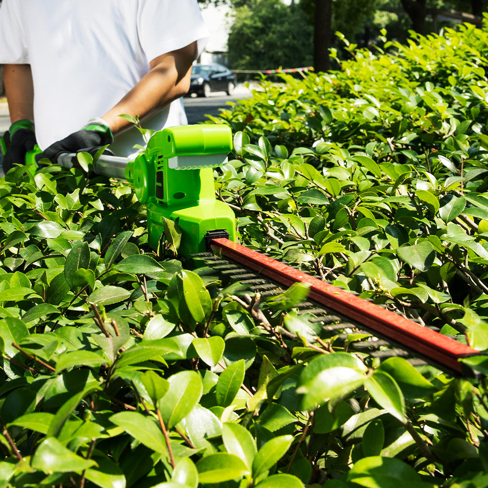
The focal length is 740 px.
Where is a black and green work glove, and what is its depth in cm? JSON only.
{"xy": [80, 140], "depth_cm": 170.8}
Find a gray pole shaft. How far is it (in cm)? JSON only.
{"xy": [100, 165], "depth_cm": 153.0}
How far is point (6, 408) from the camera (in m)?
0.916
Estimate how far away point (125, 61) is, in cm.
201.3
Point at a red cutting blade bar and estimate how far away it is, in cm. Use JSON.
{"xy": [354, 307], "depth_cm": 96.6}
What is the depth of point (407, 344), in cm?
90.9
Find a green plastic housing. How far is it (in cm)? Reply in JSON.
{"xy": [184, 183], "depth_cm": 125.0}
